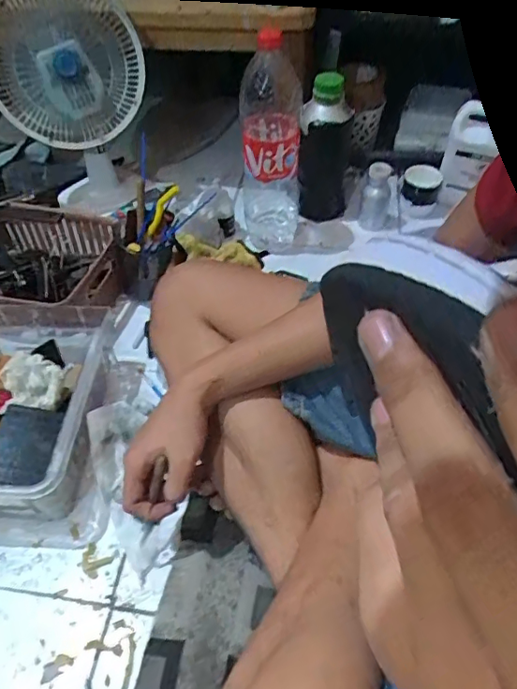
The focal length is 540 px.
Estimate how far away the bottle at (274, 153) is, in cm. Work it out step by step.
Edge pixels: (271, 27), (269, 250)
True size ≈ 33.6 cm
Size in the image = √((271 - 269)² + (250 - 27)²) = 223 px
Distance = focal length · true size / size in the image = 540 · 33.6 / 223 = 81.4 cm
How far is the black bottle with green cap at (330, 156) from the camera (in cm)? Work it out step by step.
Edge pixels: (328, 71), (321, 222)
True size ≈ 24.4 cm
Size in the image = √((328 - 321)² + (222 - 71)²) = 151 px
Distance = focal length · true size / size in the image = 540 · 24.4 / 151 = 87.3 cm
